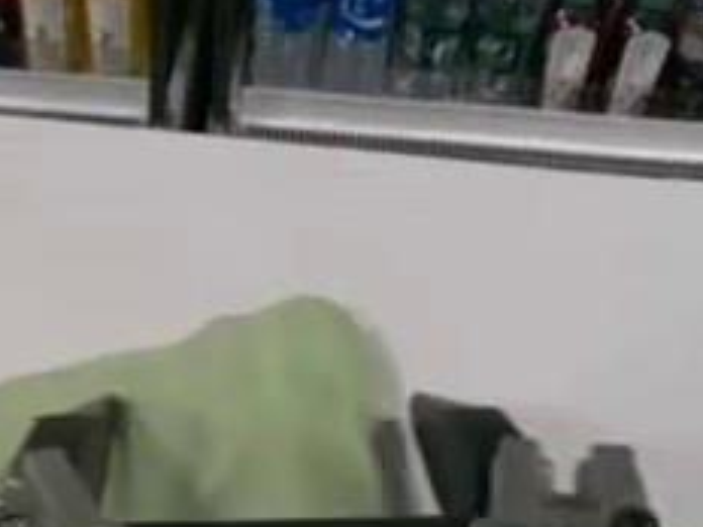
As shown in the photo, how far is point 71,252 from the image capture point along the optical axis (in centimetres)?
26.4

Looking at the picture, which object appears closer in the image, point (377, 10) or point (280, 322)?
point (280, 322)

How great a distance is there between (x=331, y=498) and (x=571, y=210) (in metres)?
0.128

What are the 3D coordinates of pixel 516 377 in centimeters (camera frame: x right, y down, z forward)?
(3.9, 2.7, 25.2)

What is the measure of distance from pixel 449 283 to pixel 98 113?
2.827ft

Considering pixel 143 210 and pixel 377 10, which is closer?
pixel 143 210

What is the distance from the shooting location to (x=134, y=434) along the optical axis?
0.223 m

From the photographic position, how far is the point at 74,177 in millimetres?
288

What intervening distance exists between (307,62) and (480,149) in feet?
0.675

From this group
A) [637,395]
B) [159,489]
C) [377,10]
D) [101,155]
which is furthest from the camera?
[377,10]

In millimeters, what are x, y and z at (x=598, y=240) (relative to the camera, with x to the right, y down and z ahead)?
(69, -7, 295)

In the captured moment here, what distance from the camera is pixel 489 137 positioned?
1073mm

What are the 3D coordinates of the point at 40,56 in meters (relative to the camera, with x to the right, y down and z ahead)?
(-0.343, -0.228, 1.068)

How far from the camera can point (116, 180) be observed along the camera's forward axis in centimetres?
28.9

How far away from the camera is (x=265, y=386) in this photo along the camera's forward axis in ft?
0.781

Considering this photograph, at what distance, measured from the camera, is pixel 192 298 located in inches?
10.13

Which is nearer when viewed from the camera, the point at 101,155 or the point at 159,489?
the point at 159,489

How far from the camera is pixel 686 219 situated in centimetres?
30.8

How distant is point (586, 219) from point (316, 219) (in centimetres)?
8.0

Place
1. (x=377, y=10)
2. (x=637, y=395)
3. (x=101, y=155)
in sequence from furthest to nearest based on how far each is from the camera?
1. (x=377, y=10)
2. (x=101, y=155)
3. (x=637, y=395)

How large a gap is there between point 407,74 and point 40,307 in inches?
34.55

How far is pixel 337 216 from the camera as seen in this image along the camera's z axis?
0.288 metres

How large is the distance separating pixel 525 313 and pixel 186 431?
96 millimetres
